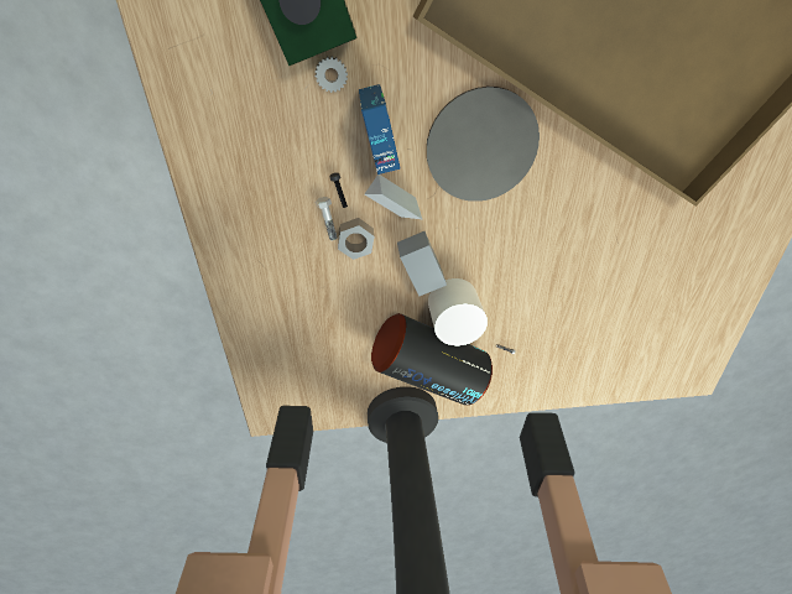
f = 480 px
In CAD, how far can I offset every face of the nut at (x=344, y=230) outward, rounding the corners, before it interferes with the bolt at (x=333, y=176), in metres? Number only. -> 0.016
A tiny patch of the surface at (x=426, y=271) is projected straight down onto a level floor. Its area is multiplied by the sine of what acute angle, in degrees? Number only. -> 90
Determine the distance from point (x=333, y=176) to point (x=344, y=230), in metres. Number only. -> 0.051
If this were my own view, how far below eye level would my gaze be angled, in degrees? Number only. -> 54
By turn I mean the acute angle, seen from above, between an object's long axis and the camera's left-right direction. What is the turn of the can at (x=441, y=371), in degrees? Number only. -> 32
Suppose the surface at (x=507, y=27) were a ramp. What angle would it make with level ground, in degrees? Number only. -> 0
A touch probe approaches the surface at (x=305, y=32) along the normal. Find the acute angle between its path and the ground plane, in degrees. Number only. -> 90
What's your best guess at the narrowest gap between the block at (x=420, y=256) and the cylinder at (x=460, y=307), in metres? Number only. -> 0.014
